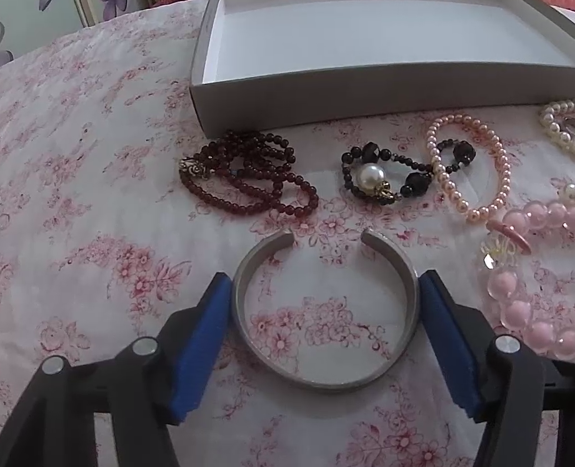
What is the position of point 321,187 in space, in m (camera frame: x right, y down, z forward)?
(0.015, -0.020, 0.151)

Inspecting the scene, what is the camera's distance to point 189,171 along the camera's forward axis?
0.521ft

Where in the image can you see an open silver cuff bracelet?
(329, 382)

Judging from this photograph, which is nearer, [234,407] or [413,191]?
[234,407]

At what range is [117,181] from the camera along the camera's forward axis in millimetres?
166

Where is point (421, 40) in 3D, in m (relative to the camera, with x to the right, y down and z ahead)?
(0.100, -0.146, 0.215)

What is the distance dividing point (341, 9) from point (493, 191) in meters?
0.22

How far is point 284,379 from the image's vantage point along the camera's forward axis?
10.9 centimetres

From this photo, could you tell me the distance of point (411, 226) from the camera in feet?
0.44

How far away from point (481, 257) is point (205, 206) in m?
0.12

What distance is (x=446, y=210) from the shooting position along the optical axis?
0.14 m

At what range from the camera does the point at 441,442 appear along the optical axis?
90 millimetres

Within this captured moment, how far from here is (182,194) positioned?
15.7 centimetres

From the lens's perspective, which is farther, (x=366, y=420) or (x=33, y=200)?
(x=33, y=200)

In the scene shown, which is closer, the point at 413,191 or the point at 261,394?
the point at 261,394

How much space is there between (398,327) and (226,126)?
124 mm

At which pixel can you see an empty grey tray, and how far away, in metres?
(412, 91), 0.156 metres

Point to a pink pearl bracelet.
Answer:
(473, 171)

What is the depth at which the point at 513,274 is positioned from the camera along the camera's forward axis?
109 mm

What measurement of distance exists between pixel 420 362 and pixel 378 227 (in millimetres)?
58

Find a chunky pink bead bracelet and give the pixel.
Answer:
(559, 277)
